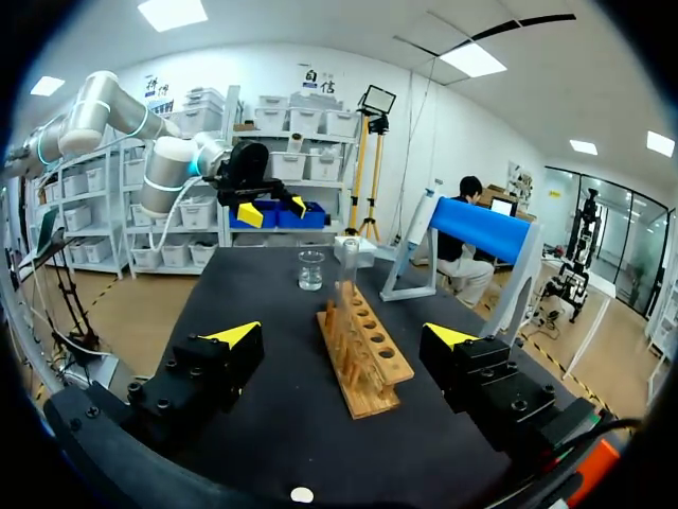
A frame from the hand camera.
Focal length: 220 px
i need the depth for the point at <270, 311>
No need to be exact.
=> 0.45 m
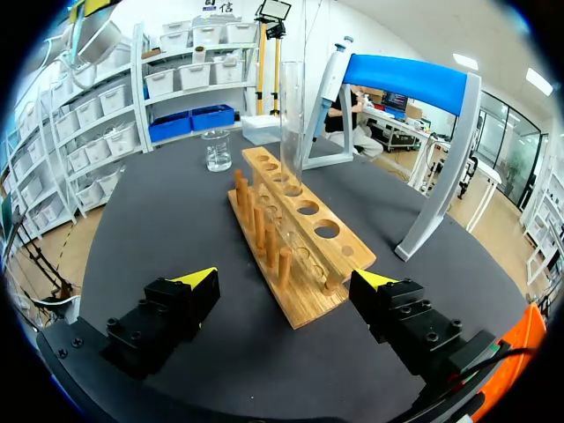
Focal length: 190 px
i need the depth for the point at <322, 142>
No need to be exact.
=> 0.57 m
